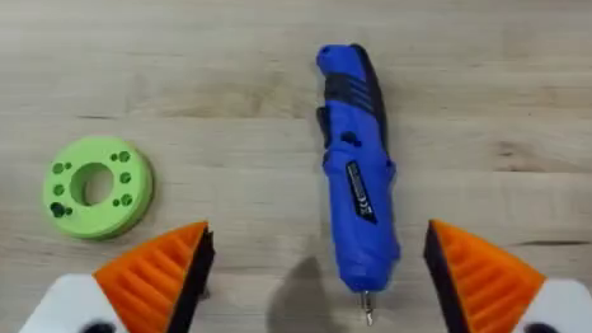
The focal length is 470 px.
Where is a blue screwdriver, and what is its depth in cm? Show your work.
Position in the image: (357, 163)
Opposite edges: (342, 44), (375, 292)
Size in the image = sqrt((375 - 342)^2 + (292 - 44)^2) = 250 px
Actual size: about 20.3 cm
Distance = focal length * actual size / size in the image = 470 * 20.3 / 250 = 38.2 cm
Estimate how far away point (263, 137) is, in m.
0.410
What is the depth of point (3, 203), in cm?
41.3
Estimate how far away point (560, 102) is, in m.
0.396
